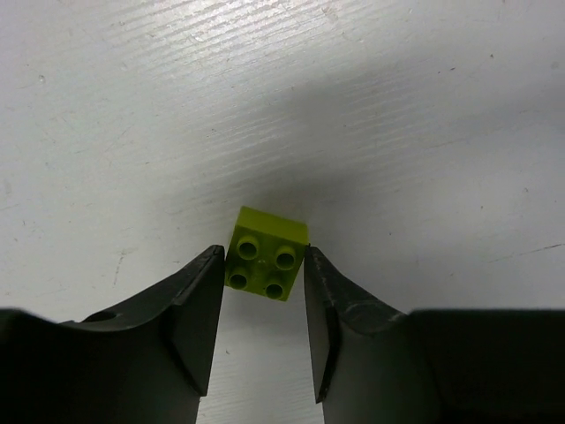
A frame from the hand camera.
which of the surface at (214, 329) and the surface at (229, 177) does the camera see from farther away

the surface at (229, 177)

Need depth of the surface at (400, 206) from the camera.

around 15.3 centimeters

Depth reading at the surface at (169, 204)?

around 15.8 centimeters

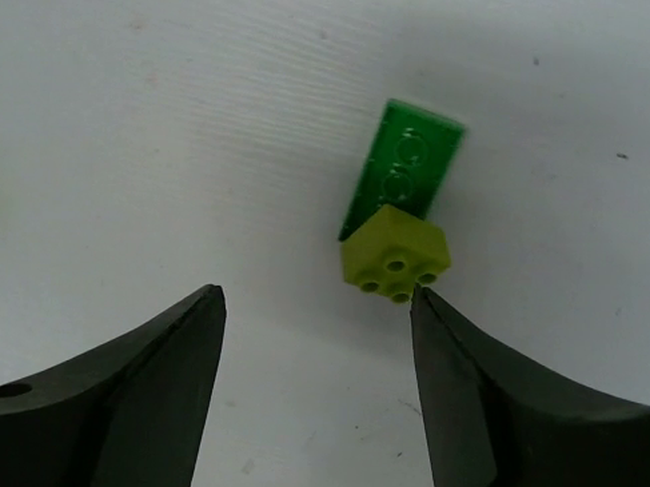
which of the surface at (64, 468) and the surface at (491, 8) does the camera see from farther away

the surface at (491, 8)

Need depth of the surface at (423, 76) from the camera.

around 20.2 centimeters

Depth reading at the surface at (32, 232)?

around 27.3 centimeters

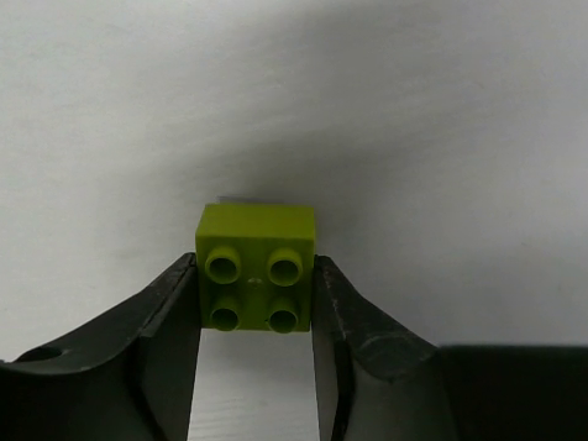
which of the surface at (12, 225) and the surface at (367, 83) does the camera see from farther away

the surface at (12, 225)

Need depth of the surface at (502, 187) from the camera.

around 14.1 centimeters

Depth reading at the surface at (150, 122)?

around 13.7 centimeters

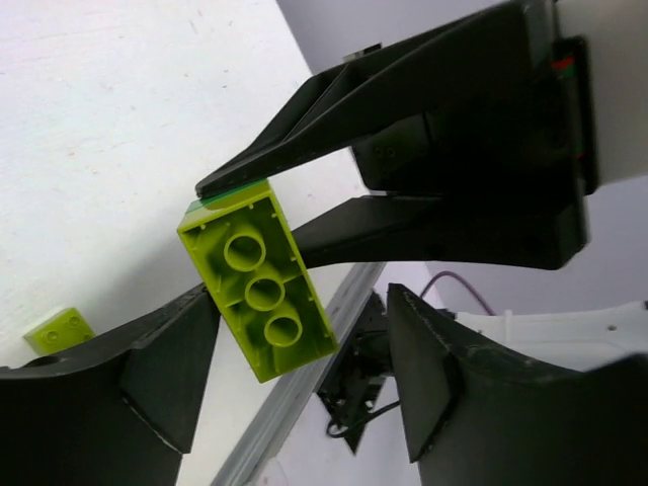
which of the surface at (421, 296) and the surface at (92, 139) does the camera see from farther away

the surface at (421, 296)

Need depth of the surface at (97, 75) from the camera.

around 34.2 centimeters

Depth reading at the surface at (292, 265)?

around 13.8 centimeters

